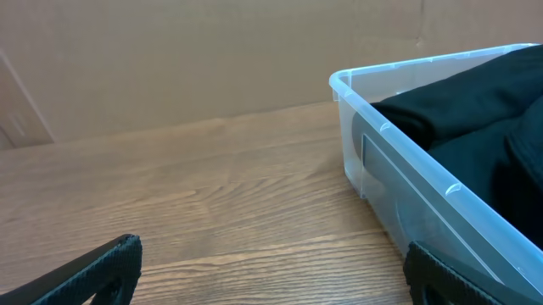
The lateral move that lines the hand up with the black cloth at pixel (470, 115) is 165 mm to the right.
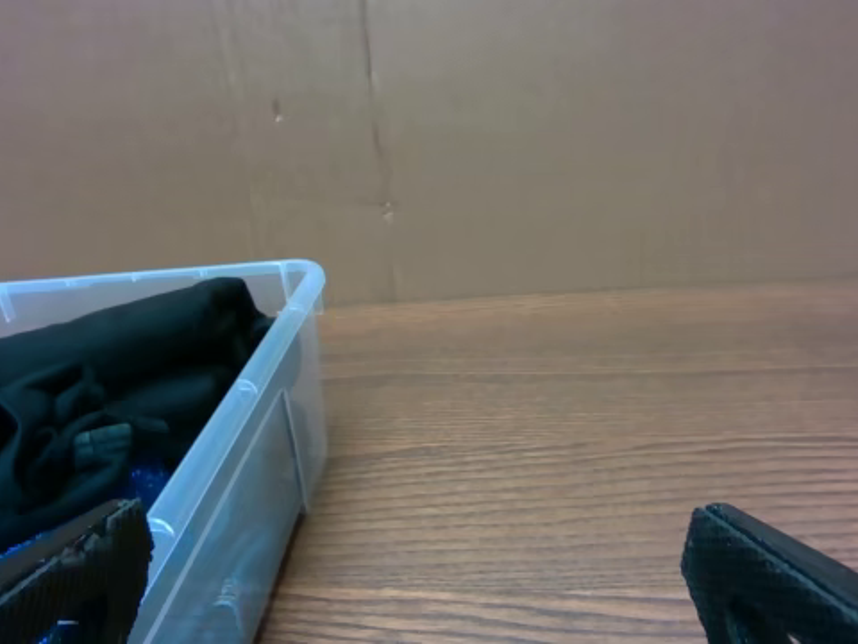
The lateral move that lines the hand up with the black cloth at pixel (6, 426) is 150 mm to the left.
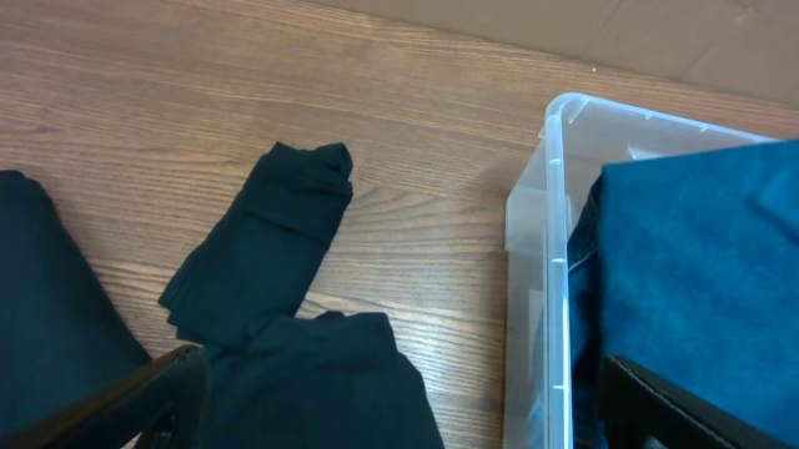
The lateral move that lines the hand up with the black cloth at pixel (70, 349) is 230 mm to the left.
